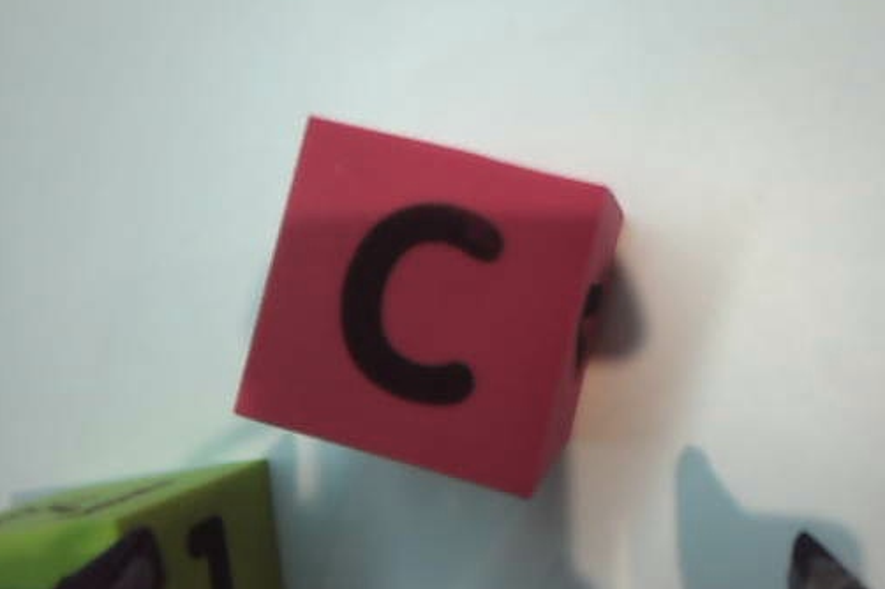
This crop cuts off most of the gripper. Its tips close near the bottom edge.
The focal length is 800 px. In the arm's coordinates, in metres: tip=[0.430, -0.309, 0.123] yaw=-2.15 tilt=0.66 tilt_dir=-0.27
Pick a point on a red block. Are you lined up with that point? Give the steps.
Red block: at (429, 318)
Where the gripper would land, going straight down: (583, 463)
Gap right in the picture: about -0.016 m
Gap up in the picture: about 0.029 m
Picture right, in the arm's axes = (cos(yaw), sin(yaw)) = (cos(-2.15), sin(-2.15)) = (-0.547, -0.837)
Picture up, in the arm's axes = (-sin(yaw), cos(yaw)) = (0.837, -0.547)
Move = gap right * picture right + gap up * picture up = -0.016 * (-0.547, -0.837) + 0.029 * (0.837, -0.547) = (0.033, -0.002) m
Goal = tip + move = (0.430, -0.309) + (0.033, -0.002) = (0.463, -0.311) m
Distance to move = sqrt(0.033^2 + (-0.002)^2) = 0.033 m
Lined up (within 0.02 m)? 0.033 >= 0.02, so no
